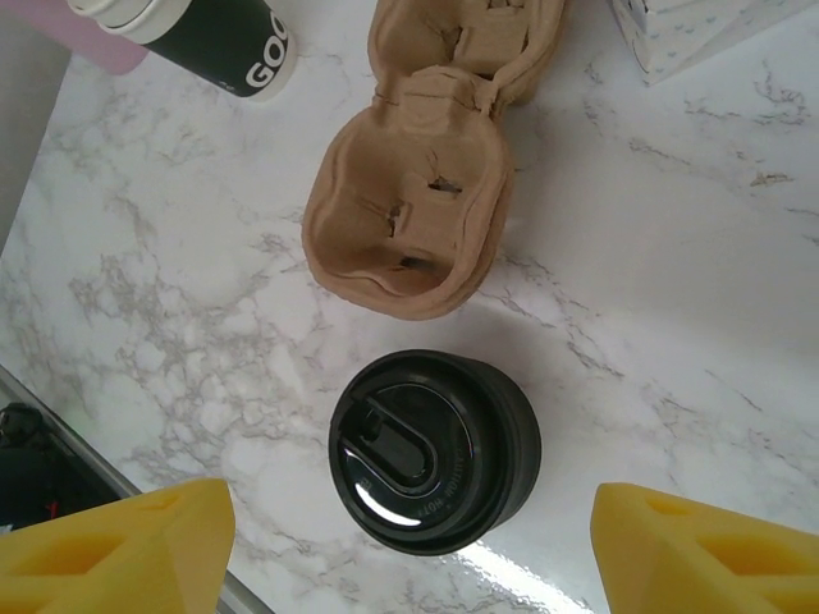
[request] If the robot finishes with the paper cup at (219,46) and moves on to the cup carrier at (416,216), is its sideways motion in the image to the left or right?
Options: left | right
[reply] right
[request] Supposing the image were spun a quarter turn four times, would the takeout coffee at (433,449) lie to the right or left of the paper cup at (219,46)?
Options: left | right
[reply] right
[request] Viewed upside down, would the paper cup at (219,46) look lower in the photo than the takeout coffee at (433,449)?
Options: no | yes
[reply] yes
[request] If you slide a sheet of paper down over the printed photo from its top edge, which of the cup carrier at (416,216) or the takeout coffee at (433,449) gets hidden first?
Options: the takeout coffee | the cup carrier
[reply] the cup carrier
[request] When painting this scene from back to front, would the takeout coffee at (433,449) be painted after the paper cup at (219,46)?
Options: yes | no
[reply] yes
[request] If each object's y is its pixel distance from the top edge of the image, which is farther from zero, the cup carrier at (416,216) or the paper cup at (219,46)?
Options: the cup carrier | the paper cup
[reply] the cup carrier
